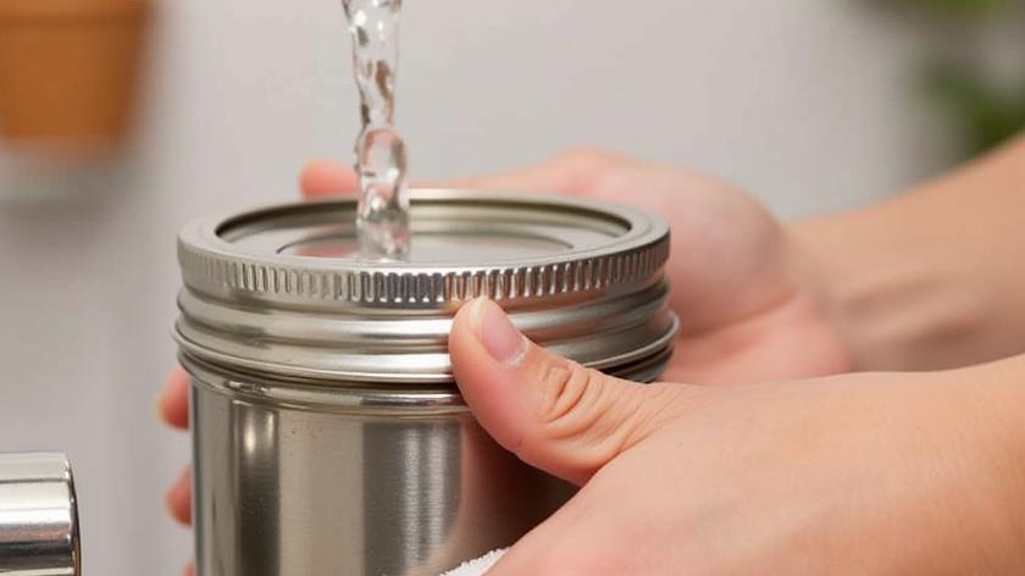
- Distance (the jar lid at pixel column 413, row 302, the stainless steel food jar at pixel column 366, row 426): 2.4 centimetres
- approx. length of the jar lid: 9.1 centimetres
